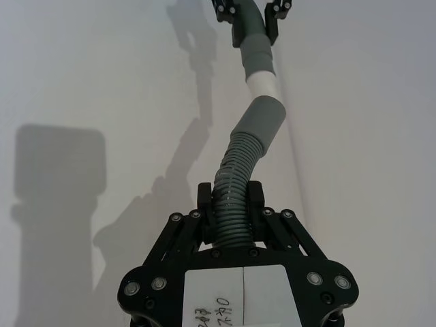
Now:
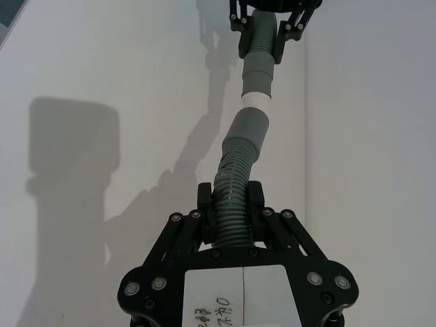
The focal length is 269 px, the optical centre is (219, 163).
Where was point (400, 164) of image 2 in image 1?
[369, 113]
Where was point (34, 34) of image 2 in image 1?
out of view
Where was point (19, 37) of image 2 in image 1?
out of view
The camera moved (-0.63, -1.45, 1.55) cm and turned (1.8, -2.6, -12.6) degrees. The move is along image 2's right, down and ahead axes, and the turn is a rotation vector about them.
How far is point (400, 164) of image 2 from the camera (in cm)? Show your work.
In image 1: (369, 113)
Lens distortion: small
Without the rotation = (369, 113) rotated by (-1.8, 2.6, 12.6) degrees = (391, 156)
Parallax in x = 391 - 400 = -9 px, too small to triangulate
Depth ≈ 46.4 cm
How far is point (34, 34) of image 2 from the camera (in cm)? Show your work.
In image 1: out of view, so can't triangulate
Depth ≈ 16.9 cm
